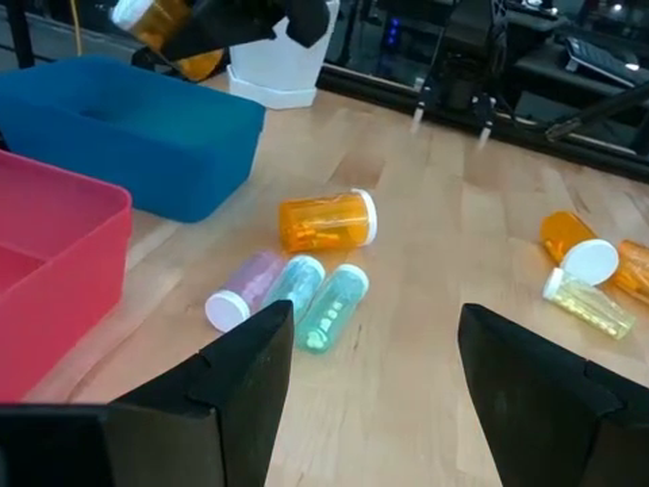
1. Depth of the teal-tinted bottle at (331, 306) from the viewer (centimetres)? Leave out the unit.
27.9
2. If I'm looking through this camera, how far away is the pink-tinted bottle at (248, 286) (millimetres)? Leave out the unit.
273
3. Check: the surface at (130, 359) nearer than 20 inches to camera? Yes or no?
yes
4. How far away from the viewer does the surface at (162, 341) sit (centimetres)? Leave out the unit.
25.4
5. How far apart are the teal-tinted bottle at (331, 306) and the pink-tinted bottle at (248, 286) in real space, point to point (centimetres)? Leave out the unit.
5.4
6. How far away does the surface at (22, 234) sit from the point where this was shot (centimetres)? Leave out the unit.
28.6
